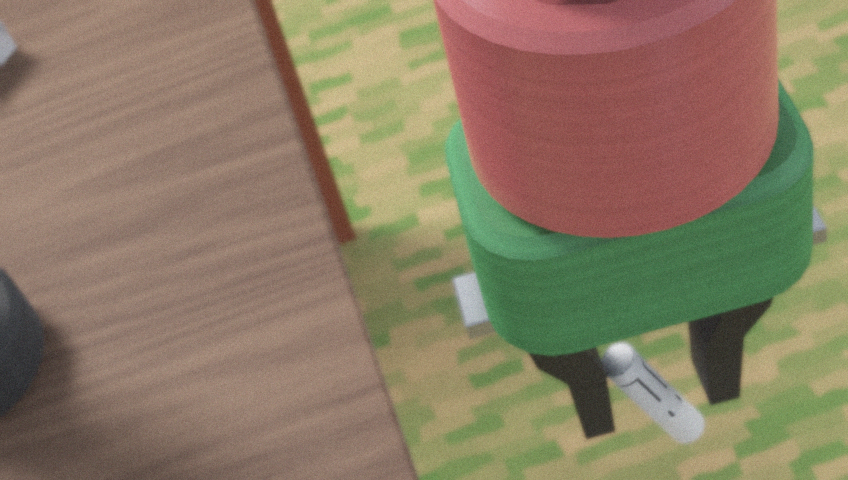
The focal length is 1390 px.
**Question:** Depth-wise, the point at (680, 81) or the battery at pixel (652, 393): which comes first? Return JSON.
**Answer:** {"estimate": "point at (680, 81)"}

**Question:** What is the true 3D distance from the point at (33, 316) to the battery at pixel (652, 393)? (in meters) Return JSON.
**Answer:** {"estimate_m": 0.355}

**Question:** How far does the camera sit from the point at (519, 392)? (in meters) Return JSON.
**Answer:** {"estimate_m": 1.479}

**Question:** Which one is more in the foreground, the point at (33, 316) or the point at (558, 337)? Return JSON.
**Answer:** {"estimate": "point at (558, 337)"}

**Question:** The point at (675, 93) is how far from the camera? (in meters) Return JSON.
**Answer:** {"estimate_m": 0.268}

